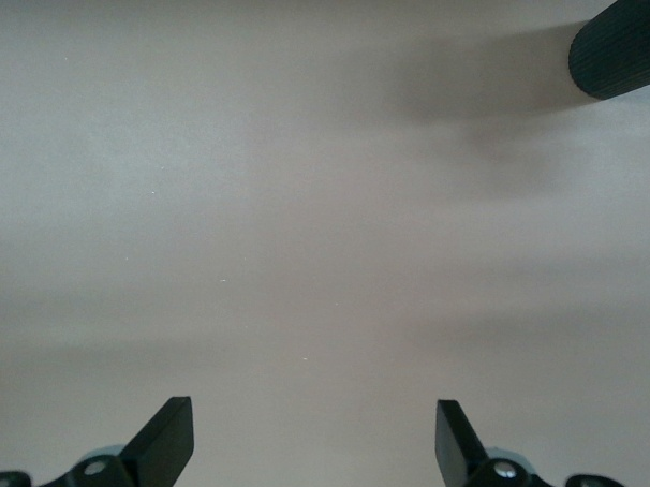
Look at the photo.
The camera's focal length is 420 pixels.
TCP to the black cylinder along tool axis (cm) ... 24.5
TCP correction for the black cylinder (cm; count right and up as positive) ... +28.1, +23.0
